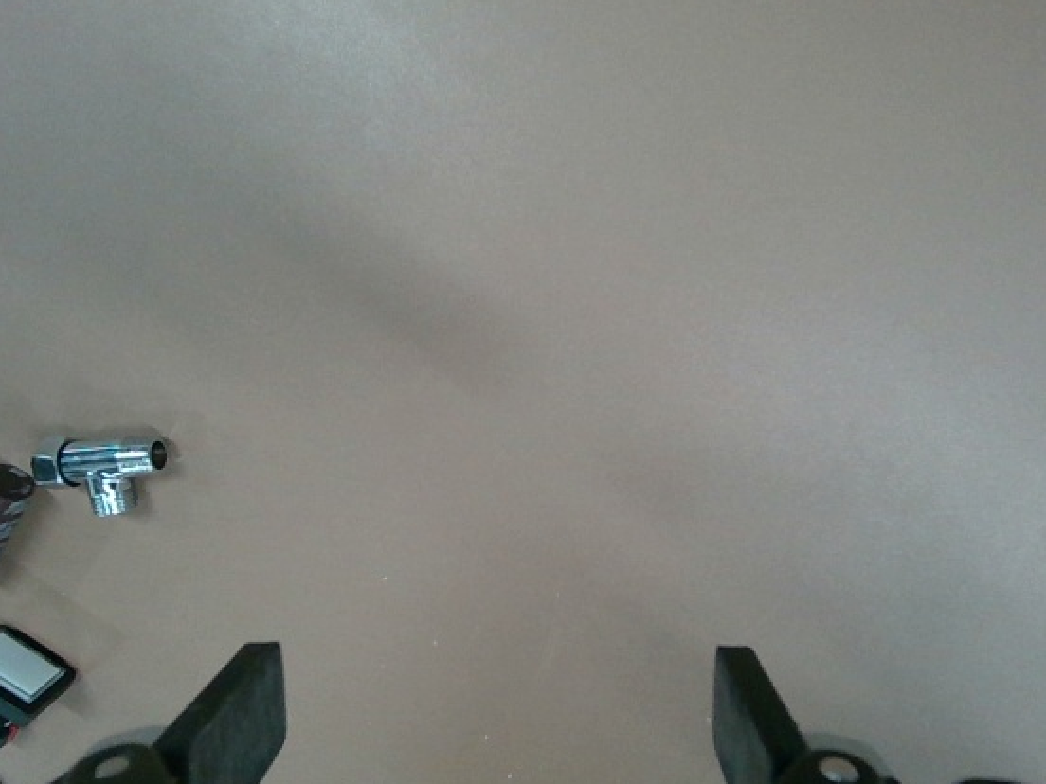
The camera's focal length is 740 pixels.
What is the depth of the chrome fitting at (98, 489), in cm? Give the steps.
Actual size ≈ 3.8 cm
Endpoints: (98, 516), (99, 440)
Size in pixels = √((99 - 98)² + (516 - 440)²) = 76 px
Distance from the camera = focal length × actual size / size in pixels = 740 × 3.8 / 76 = 37.0 cm
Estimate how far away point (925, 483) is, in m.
0.346
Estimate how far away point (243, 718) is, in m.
0.131
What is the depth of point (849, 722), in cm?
37.2
